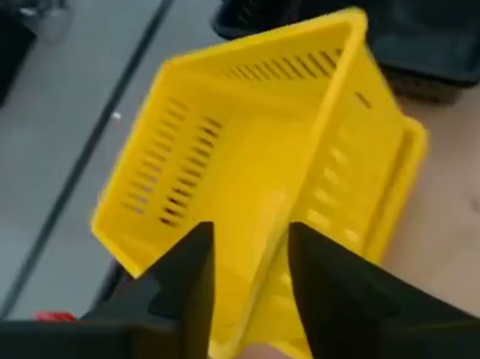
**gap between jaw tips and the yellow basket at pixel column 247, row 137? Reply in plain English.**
From the fingertips, the distance to the yellow basket at pixel column 247, row 137 comes to 14.1 centimetres.

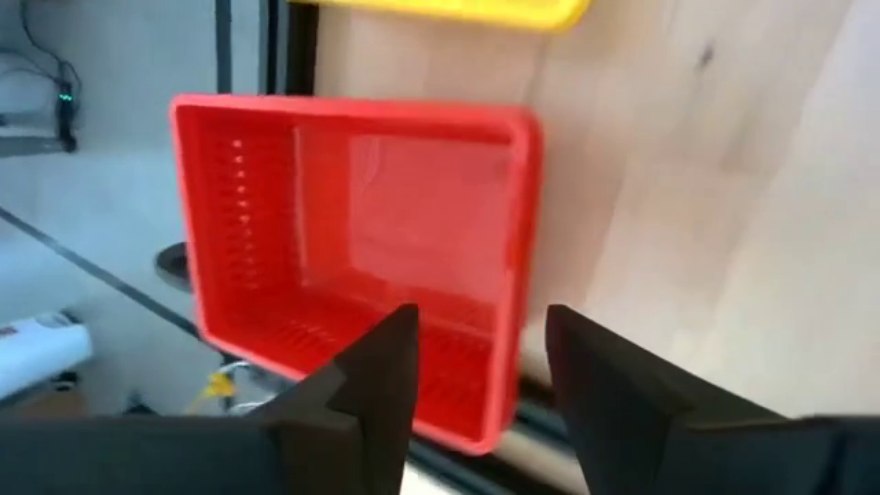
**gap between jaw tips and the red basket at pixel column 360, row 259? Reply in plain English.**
From the fingertips, the distance to the red basket at pixel column 360, row 259 comes to 14.2 centimetres.

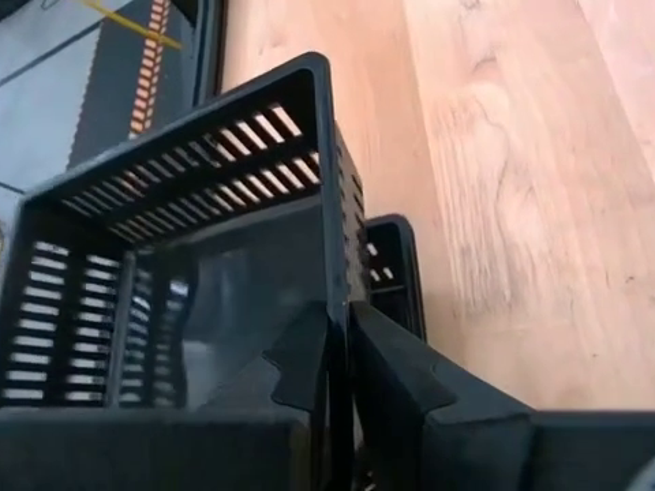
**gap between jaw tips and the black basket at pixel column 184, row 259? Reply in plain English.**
From the fingertips, the distance to the black basket at pixel column 184, row 259 comes to 11.4 centimetres.

